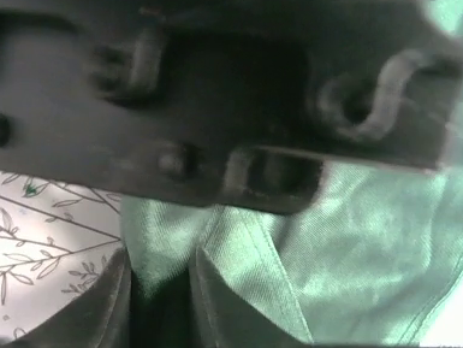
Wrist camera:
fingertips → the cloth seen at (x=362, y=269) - 0.092 meters
